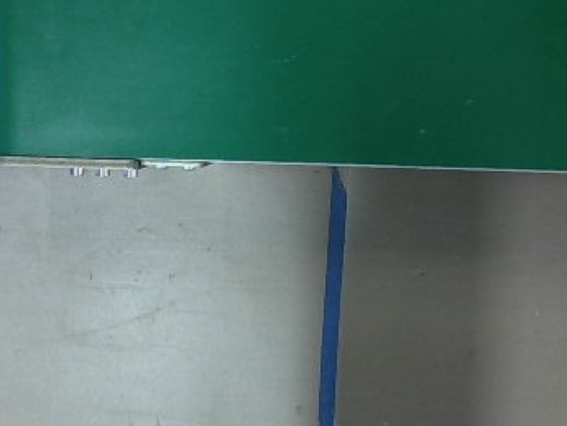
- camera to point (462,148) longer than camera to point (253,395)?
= Nope.
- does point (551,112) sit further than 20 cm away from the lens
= Yep.
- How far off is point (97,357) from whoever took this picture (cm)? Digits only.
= 48.0
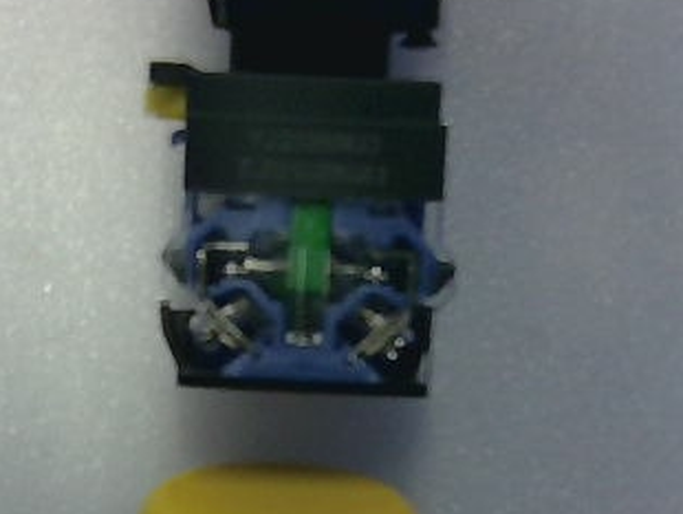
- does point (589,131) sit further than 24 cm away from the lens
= Nope.
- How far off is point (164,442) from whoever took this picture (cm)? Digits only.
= 15.6
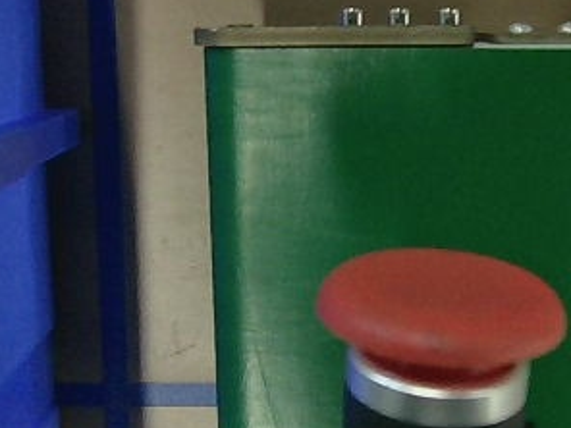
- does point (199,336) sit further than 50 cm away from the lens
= Nope.
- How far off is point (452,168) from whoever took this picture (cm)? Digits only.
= 26.4
